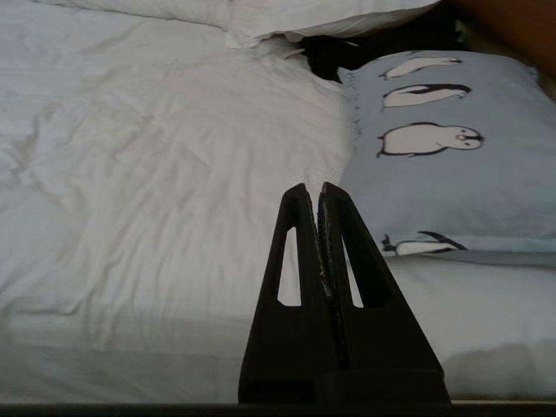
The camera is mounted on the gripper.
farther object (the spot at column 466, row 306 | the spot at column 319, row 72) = The spot at column 319, row 72
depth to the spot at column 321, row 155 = 638 mm
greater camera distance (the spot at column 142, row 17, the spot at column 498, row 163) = The spot at column 142, row 17
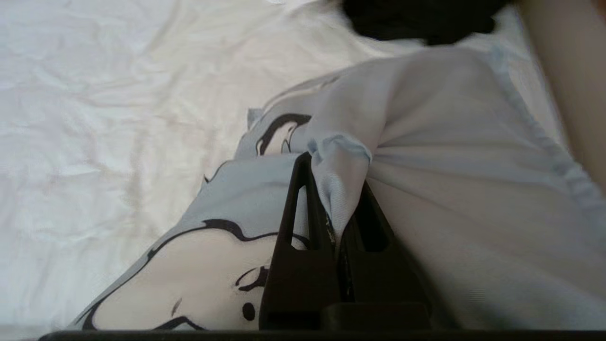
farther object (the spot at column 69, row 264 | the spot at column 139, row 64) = The spot at column 139, row 64
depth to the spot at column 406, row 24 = 702 mm
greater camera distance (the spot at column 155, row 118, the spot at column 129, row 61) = The spot at column 129, row 61
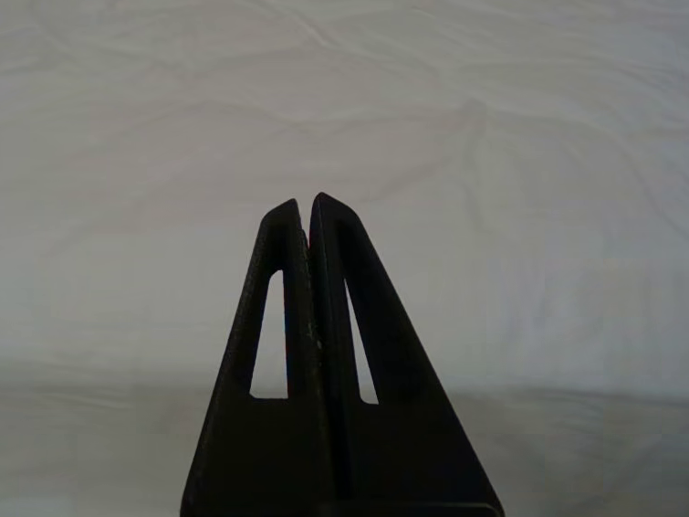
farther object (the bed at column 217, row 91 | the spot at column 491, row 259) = The bed at column 217, row 91
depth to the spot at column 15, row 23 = 733 mm
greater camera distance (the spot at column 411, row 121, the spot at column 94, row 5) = The spot at column 94, row 5
